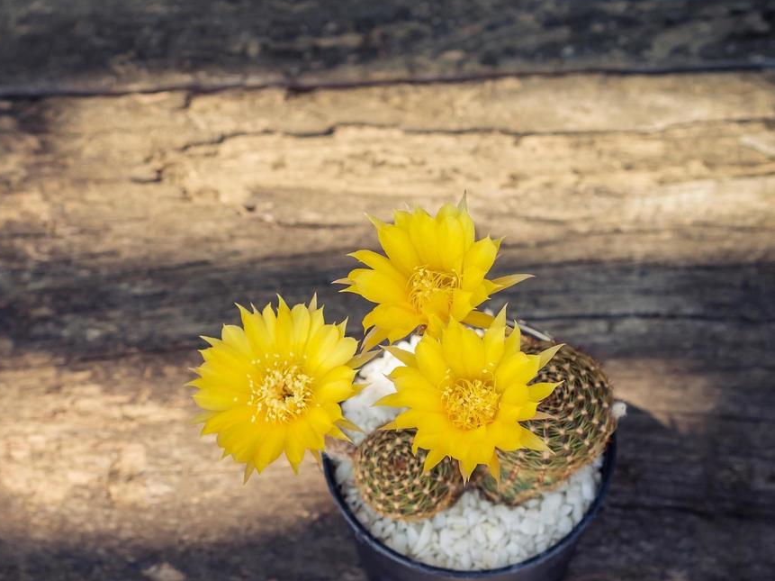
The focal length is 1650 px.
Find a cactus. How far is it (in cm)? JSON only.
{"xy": [557, 429], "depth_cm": 44.7}
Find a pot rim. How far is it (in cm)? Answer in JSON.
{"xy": [477, 573], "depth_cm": 49.5}
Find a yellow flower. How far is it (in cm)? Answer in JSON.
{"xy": [469, 394], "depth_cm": 41.6}
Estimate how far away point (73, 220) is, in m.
0.645
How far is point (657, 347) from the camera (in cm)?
59.8
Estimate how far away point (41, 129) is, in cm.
66.2
